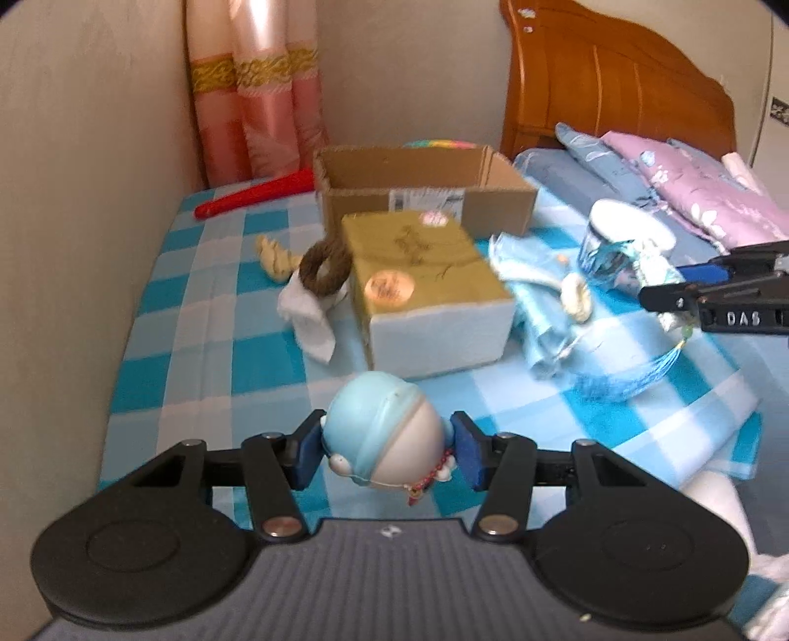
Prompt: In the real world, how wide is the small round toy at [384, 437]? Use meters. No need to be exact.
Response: Around 0.05 m

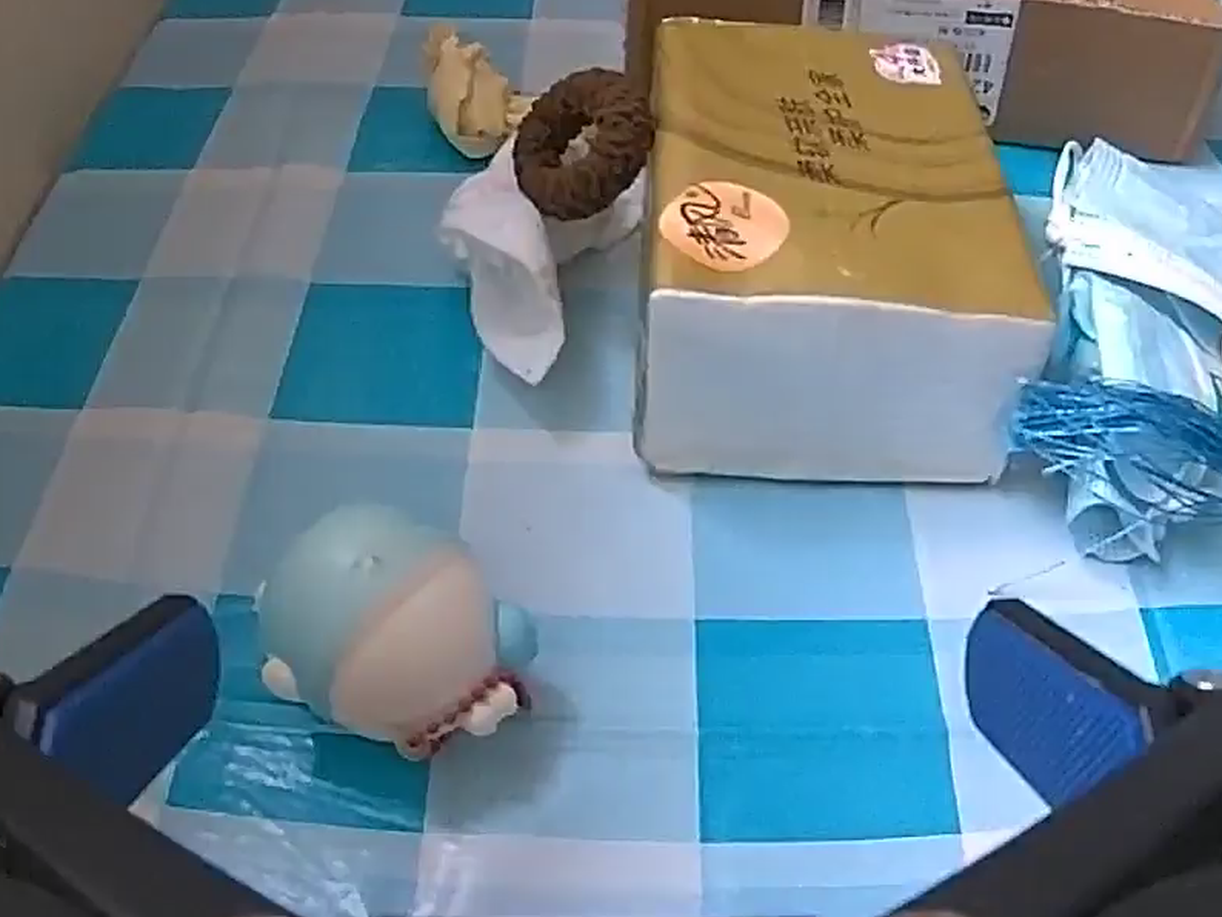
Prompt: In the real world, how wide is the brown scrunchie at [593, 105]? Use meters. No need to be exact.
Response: Around 0.04 m

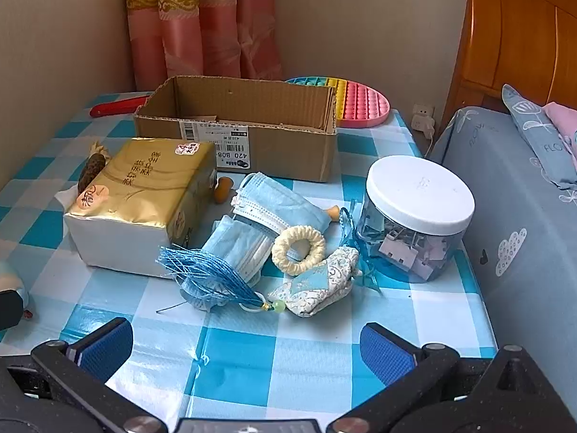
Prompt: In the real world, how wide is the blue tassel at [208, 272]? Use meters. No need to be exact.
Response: Around 0.03 m

